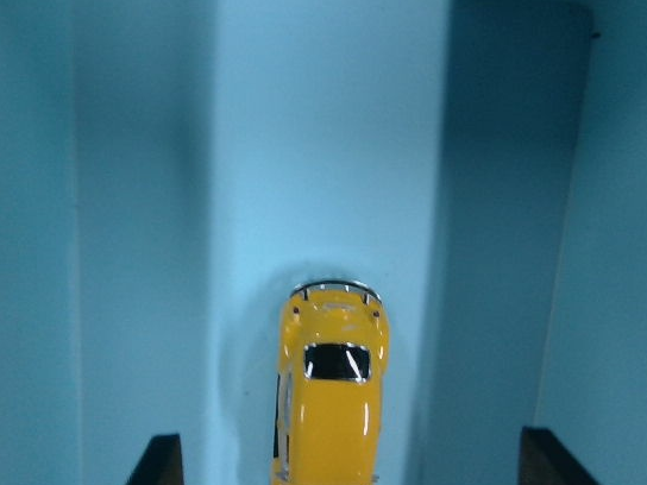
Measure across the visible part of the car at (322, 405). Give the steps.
Physical size ~ 4.4 cm
Edge pixels: (276, 402), (380, 409)
Size in pixels = sqrt((380 - 276)**2 + (409 - 402)**2) = 104 px
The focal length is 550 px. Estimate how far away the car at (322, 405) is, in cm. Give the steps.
Distance from the camera = focal length * physical size / size in pixels = 550 * 4.4 / 104 = 23.3 cm
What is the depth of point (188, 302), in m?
0.243
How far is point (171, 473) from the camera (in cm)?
13.4
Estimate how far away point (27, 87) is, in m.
0.197
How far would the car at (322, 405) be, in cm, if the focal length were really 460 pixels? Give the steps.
Distance from the camera = focal length * physical size / size in pixels = 460 * 4.4 / 104 = 19.5 cm
